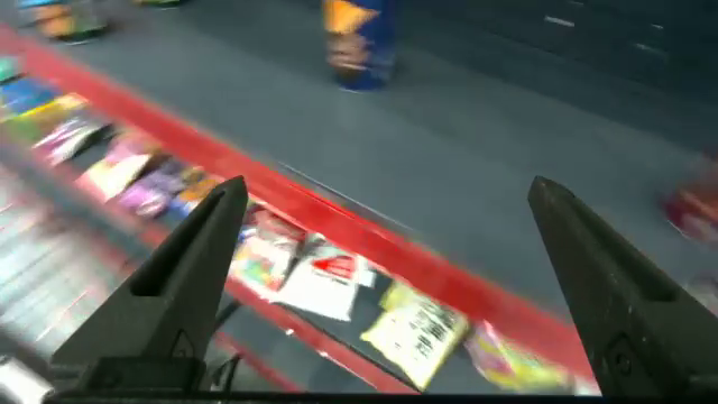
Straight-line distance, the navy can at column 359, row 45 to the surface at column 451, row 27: 168 mm.
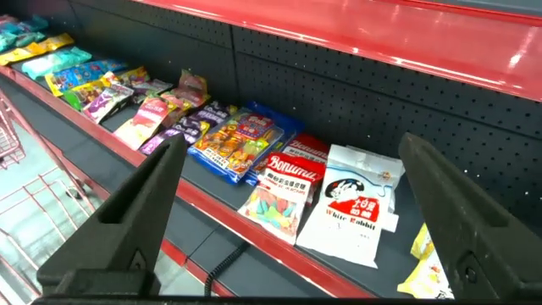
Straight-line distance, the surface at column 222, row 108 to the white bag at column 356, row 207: 459 mm.
